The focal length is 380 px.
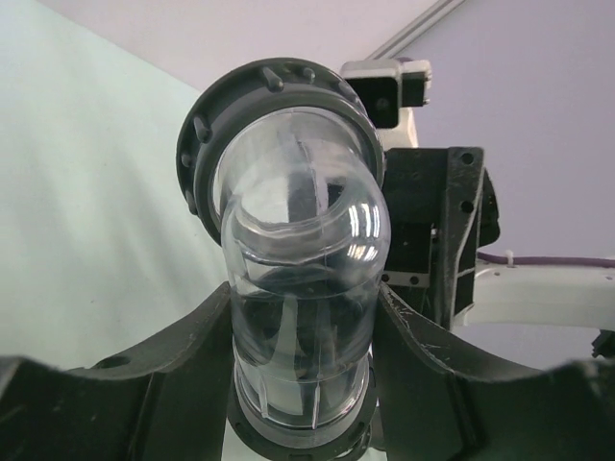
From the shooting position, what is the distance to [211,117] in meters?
0.12

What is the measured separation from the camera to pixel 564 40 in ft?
2.19

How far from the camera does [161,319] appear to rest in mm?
315

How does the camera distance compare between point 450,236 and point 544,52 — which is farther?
point 544,52

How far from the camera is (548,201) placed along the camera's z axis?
2.259 feet

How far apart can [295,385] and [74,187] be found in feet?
0.92

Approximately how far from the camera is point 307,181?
9.7cm

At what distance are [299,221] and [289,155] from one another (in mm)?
19

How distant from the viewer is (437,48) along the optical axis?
0.79 m

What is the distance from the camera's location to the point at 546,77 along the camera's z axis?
685 mm

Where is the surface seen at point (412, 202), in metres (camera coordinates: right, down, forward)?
(0.067, -0.021, 0.252)

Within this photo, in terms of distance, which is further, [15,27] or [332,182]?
[15,27]

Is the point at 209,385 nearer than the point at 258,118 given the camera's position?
Yes

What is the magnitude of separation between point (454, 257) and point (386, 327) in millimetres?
119

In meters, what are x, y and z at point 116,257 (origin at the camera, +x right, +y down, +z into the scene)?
(-0.162, 0.020, 0.309)

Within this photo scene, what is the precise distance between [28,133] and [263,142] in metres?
0.29

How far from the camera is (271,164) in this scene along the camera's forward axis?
3.96 inches

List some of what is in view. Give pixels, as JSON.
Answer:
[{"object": "dark grey ring nut", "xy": [208, 126]}, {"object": "clear elbow fitting", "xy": [301, 289]}]
